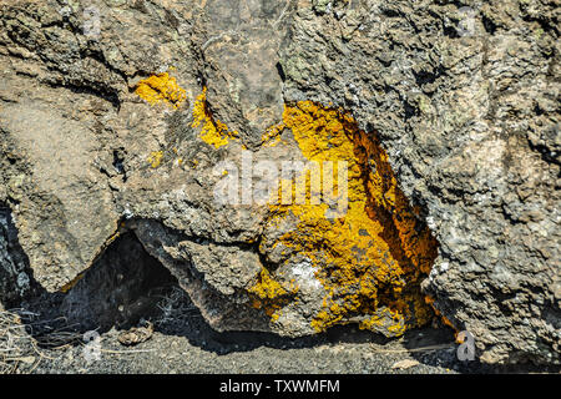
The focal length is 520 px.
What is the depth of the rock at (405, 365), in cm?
272.9
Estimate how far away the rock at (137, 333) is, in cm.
323.6
